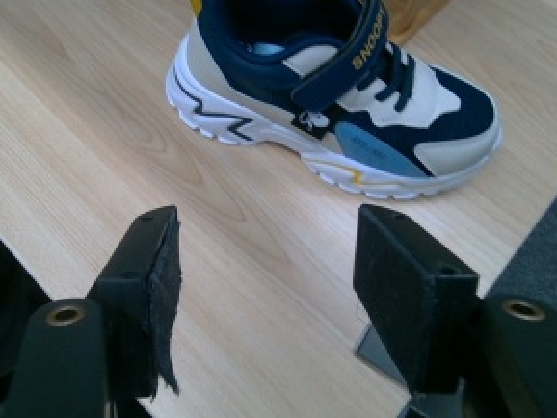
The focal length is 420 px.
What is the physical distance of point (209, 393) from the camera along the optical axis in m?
0.228

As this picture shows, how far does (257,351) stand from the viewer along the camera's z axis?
241 millimetres

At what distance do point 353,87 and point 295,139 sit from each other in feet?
0.172

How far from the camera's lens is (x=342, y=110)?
24.5cm

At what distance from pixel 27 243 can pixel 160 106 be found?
5.18 inches

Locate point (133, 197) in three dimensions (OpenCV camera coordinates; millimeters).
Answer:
(-96, -8, 270)

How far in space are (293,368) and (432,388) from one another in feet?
0.567

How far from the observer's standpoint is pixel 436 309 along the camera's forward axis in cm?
7.3

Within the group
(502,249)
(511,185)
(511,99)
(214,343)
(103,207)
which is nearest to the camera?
(214,343)

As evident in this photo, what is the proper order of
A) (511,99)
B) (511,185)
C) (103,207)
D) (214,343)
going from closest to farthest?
(214,343) < (103,207) < (511,185) < (511,99)

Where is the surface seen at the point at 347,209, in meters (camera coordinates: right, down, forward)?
(0.045, 0.000, 0.285)

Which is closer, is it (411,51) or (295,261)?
(295,261)

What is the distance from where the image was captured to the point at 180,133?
0.962ft

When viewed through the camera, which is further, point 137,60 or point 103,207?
point 137,60

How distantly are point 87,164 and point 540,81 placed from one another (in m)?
0.351

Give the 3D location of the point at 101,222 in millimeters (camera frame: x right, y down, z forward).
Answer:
(-115, 9, 260)

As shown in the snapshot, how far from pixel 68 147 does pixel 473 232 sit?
0.280 metres

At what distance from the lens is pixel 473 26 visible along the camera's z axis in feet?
1.209

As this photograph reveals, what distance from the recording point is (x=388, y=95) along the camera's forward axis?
249mm

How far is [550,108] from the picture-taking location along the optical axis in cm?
34.1

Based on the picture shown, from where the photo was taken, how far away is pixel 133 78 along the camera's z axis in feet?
1.011

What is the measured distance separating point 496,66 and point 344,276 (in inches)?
8.77

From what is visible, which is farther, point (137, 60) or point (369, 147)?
point (137, 60)
